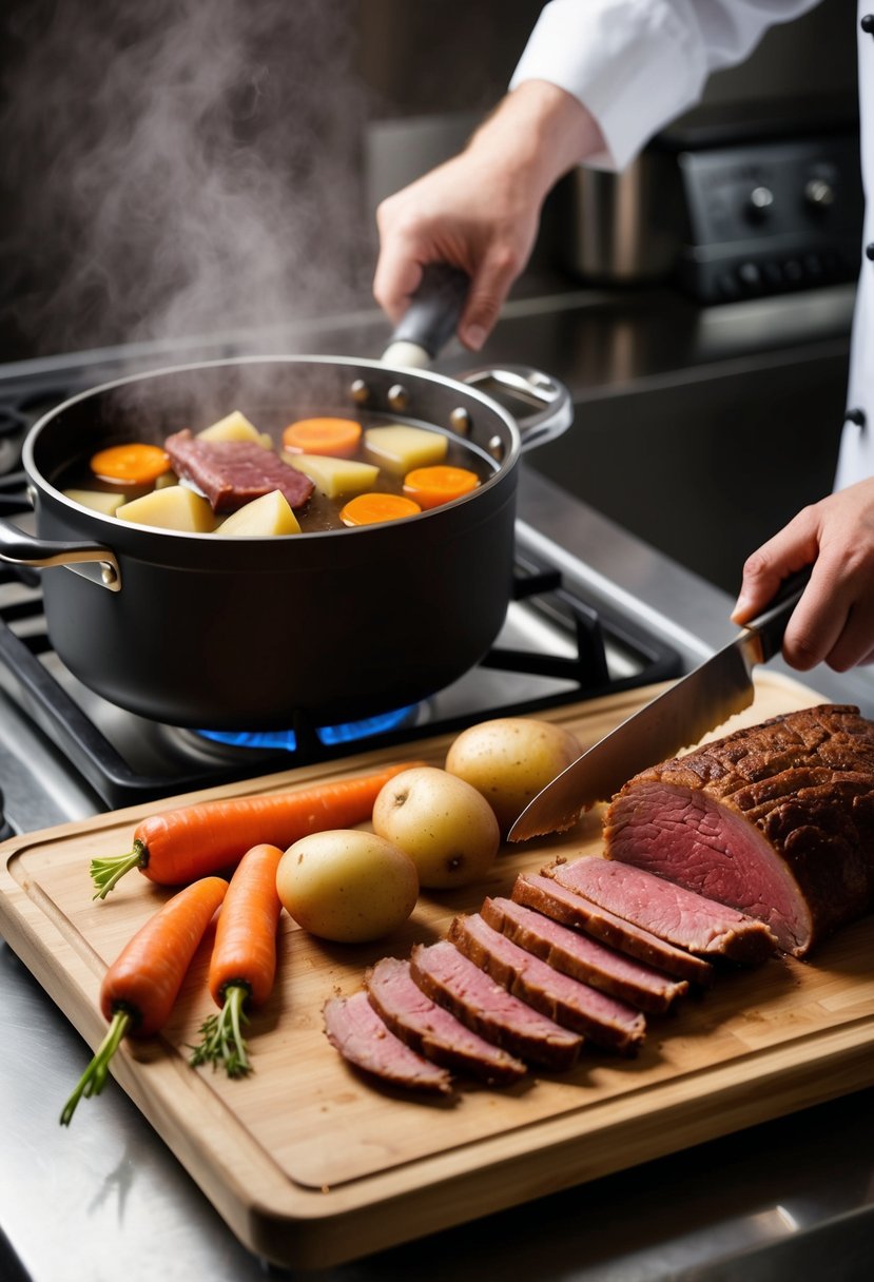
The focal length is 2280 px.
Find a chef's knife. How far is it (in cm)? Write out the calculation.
Position in the image: (665, 721)
Opposite edges: (509, 838), (809, 577)
Size in pixels = sqrt((809 - 509)^2 + (838 - 577)^2) = 398 px
True size ≈ 19.8 cm
Depth = focal length * true size / size in pixels = 2280 * 19.8 / 398 = 113.4 cm
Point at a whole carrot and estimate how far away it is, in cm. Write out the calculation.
Position in the image: (237, 829)
Opposite edges: (91, 872), (409, 766)
Size in pixels = sqrt((409 - 91)^2 + (872 - 766)^2) = 335 px
True size ≈ 16.1 cm
Depth = focal length * true size / size in pixels = 2280 * 16.1 / 335 = 109.6 cm
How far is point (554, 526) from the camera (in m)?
1.46
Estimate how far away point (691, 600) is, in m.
1.36
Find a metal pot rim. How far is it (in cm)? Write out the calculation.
Position in the image: (272, 360)
Opposite edges: (22, 447), (515, 425)
Size in pixels = sqrt((515 - 22)^2 + (447 - 425)^2) = 493 px
True size ≈ 26.5 cm
Depth = focal length * true size / size in pixels = 2280 * 26.5 / 493 = 122.6 cm
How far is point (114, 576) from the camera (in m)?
1.10
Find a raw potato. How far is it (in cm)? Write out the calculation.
Position in the image: (348, 885)
Opposite edges: (277, 874), (416, 895)
Size in pixels = sqrt((416 - 277)^2 + (895 - 874)^2) = 141 px
True size ≈ 6.4 cm
Depth = focal length * true size / size in pixels = 2280 * 6.4 / 141 = 103.5 cm
